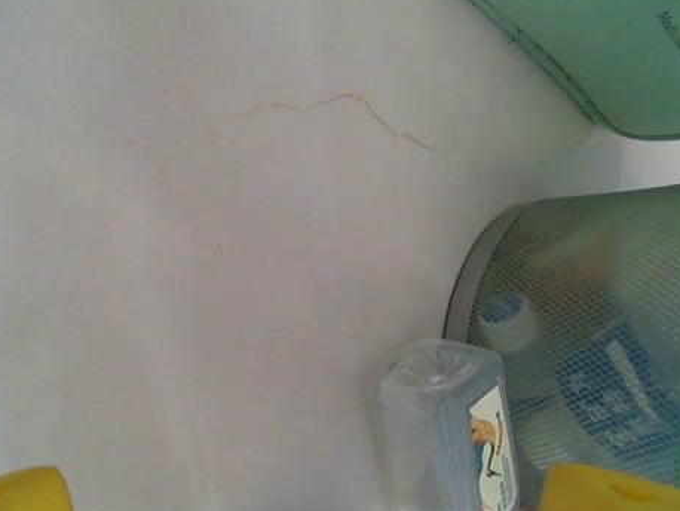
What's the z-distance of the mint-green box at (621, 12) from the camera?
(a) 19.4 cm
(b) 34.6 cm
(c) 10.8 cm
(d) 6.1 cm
b

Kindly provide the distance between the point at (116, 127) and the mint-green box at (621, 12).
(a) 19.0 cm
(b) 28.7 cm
b

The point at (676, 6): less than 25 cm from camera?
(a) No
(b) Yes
a

